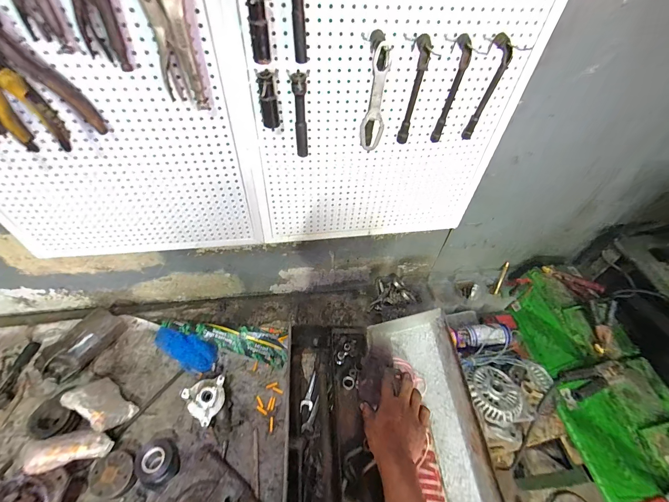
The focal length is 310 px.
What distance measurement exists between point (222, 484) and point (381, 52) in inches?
32.81

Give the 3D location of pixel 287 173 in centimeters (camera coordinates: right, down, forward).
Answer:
(-9.3, -15.4, 62.3)

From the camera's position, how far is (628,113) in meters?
0.658

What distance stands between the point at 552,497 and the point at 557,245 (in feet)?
3.141

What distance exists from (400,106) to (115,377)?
90.4cm

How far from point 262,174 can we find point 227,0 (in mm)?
272

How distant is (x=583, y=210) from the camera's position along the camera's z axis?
898mm

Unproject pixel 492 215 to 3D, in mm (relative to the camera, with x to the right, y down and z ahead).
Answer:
(427, -96, 846)

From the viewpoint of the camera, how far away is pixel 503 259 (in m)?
1.045

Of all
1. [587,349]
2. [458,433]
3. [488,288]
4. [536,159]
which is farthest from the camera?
[488,288]

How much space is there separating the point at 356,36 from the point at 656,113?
0.690m

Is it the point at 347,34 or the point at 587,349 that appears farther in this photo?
the point at 587,349

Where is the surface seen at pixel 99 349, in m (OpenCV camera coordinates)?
(-0.611, 0.255, 0.815)

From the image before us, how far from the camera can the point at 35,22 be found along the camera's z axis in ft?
1.265

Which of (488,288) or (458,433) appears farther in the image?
(488,288)

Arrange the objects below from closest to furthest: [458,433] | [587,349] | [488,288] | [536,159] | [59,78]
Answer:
[59,78], [458,433], [536,159], [587,349], [488,288]

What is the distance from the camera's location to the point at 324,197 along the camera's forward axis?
26.74 inches

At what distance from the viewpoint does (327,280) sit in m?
1.015

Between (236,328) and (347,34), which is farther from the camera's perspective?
(236,328)

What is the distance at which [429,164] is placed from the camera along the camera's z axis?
65.3 centimetres

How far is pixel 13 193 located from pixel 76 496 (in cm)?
61.6

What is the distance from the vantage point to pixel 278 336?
34.33 inches

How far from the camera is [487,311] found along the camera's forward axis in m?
1.041
